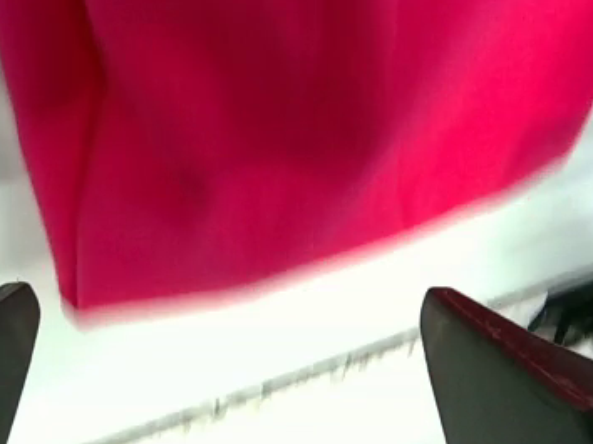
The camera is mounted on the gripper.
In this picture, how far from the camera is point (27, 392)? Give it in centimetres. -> 22.7 cm
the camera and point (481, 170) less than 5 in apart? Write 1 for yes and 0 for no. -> 0
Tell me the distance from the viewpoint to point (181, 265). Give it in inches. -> 6.8 in
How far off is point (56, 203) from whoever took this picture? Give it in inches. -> 6.1 in
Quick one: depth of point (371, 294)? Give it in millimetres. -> 310 mm
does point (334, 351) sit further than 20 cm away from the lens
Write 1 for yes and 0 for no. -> 1
